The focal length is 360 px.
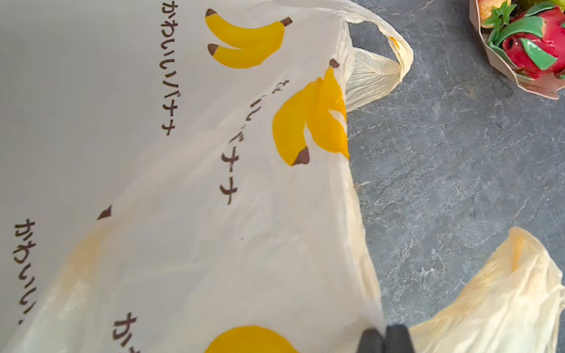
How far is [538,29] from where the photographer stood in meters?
0.40

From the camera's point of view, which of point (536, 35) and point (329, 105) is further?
point (536, 35)

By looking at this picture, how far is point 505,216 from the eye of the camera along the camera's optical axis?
0.44m

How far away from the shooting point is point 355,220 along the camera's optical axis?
11.4 cm

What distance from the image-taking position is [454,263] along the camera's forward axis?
0.40 m

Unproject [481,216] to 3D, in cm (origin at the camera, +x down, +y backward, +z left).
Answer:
(5.1, -43.0, -26.1)

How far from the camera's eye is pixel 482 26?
0.42 m

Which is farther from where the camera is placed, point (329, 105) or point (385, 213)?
point (385, 213)

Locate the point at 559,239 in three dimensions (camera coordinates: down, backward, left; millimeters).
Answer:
(93, -470, -419)

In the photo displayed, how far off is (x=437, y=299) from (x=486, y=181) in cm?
16.8

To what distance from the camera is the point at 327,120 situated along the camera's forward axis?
12.7 cm

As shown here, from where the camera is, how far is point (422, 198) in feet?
1.33

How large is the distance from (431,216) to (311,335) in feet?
1.13

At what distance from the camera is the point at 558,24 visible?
0.40 meters

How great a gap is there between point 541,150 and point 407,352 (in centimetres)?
56.4

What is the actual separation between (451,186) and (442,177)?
0.02 m

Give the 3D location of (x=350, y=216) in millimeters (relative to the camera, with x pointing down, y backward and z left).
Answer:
(12, -113, -22)

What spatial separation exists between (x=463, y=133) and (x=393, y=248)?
187mm

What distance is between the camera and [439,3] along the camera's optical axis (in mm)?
468

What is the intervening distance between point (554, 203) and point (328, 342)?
55.7 cm
